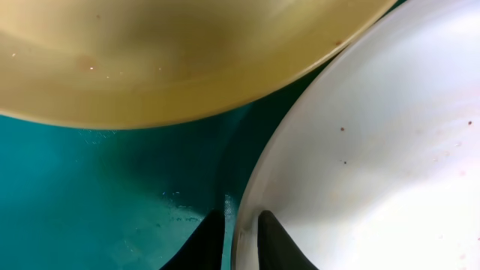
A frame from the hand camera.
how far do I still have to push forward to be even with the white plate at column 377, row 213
Approx. 7 millimetres.
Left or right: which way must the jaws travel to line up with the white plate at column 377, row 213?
right
